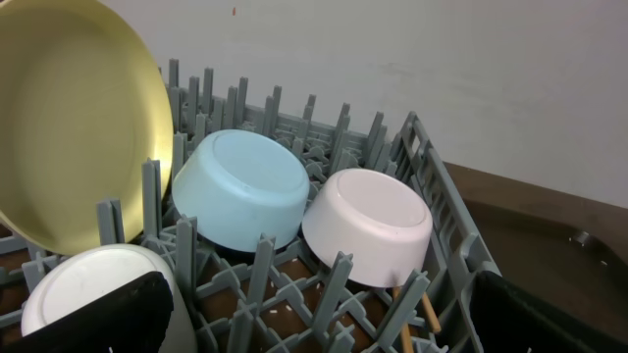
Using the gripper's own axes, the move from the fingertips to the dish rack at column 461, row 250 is 4.7 inches to the right, 3.8 inches down and 5.4 inches forward.
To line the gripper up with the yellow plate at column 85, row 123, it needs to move 7.0 inches to the left.
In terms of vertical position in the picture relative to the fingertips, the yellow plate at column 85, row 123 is further up.
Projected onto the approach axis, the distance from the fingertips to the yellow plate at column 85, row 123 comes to 6.6 inches.
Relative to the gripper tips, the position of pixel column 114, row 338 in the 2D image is lower.
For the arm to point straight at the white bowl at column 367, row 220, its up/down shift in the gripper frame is 2.5 inches down.
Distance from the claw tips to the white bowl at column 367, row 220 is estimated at 6.0 inches.
